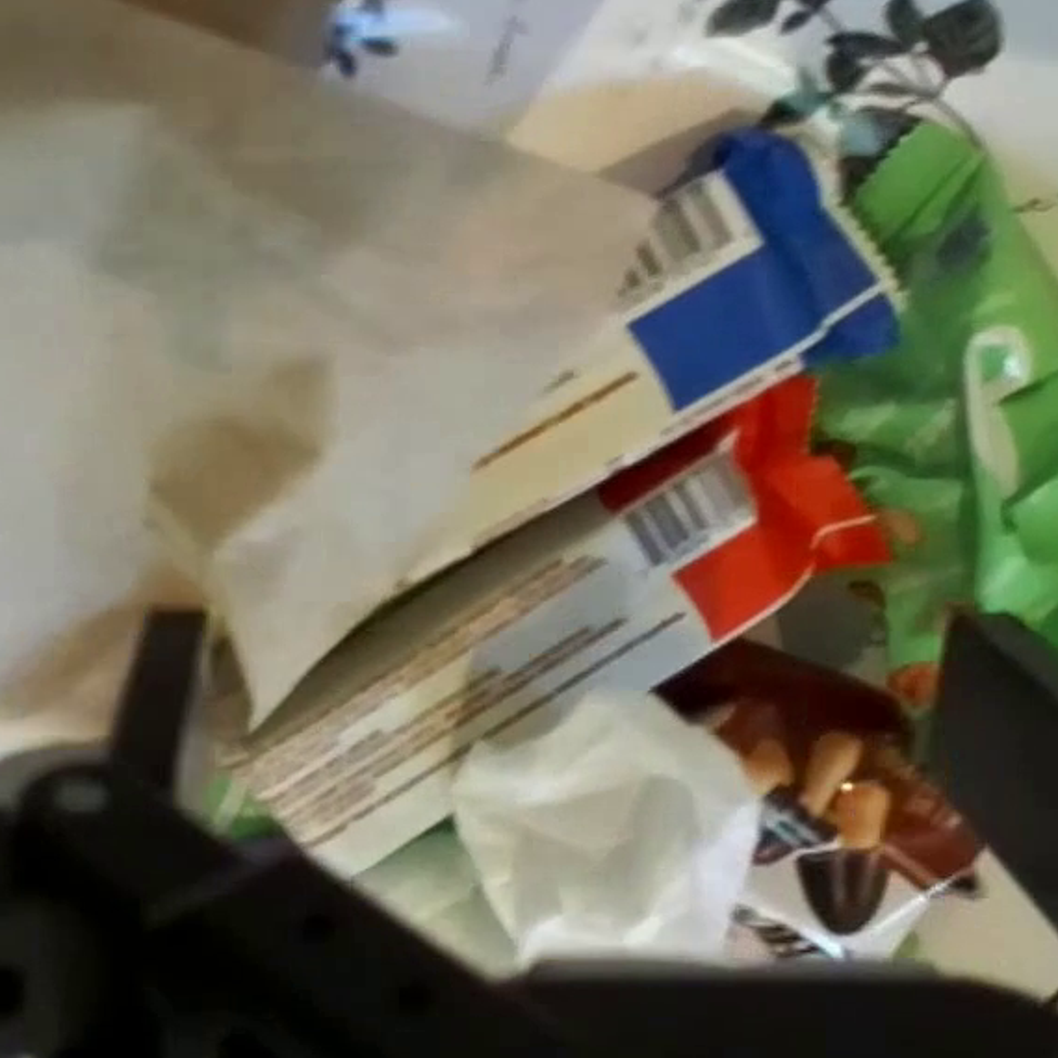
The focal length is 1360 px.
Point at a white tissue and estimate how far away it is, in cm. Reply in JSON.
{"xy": [606, 810], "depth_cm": 24.0}
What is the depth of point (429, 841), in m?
0.28
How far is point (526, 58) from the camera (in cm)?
22.0
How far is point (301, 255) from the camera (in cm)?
19.1
